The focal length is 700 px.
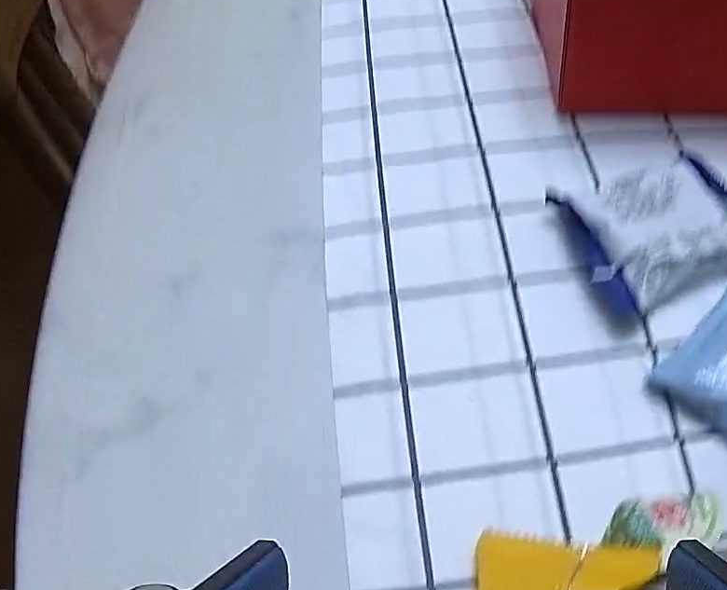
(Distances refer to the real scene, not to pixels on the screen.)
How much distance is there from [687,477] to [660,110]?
187 mm

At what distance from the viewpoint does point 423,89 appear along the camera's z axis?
34.7 cm

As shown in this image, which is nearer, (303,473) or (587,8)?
(303,473)

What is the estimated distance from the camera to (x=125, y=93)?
39.3 cm

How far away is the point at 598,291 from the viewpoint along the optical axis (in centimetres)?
26.3

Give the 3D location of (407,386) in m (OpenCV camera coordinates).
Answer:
(0.016, 0.033, 0.253)

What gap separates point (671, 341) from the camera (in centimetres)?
24.6

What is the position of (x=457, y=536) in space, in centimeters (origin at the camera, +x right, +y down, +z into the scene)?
(3.0, 7.9, 21.9)

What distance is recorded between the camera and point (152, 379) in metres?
0.274

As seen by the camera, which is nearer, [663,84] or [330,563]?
[330,563]

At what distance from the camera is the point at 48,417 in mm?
273

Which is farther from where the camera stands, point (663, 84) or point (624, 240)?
point (663, 84)

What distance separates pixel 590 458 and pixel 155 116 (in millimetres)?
291

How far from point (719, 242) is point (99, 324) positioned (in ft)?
0.862

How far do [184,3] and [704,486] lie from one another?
0.429 m

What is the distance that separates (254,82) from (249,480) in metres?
0.225

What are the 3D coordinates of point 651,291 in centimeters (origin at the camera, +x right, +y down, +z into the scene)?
(10.7, -0.3, 24.7)

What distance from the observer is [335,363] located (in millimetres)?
264

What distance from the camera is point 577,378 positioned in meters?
0.244

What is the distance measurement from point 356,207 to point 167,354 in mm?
102

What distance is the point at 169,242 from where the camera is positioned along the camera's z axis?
0.315 m

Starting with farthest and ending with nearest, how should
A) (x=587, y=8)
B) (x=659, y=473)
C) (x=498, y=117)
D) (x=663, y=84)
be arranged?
(x=498, y=117) → (x=663, y=84) → (x=587, y=8) → (x=659, y=473)

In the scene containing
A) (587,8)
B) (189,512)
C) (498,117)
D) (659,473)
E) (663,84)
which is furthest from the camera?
(498,117)
